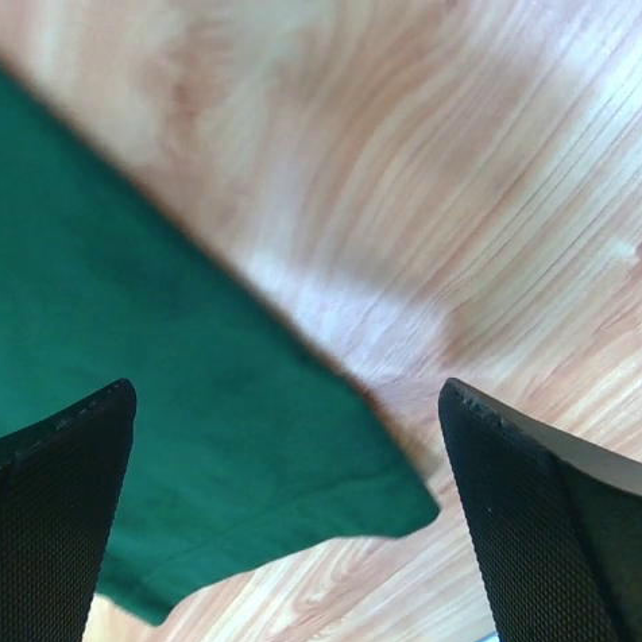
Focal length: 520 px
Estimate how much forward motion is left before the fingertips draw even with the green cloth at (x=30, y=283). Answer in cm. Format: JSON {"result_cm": 3.4}
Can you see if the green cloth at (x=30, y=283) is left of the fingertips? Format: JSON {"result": true}
